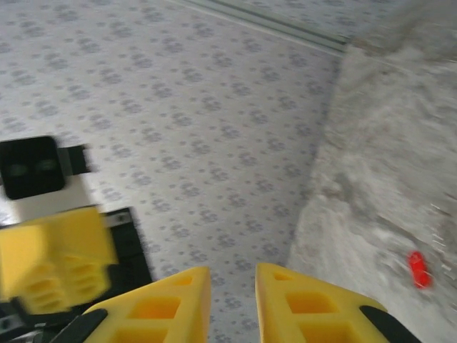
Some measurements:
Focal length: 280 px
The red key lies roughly three hundred fifty-six millimetres from the fingertips.
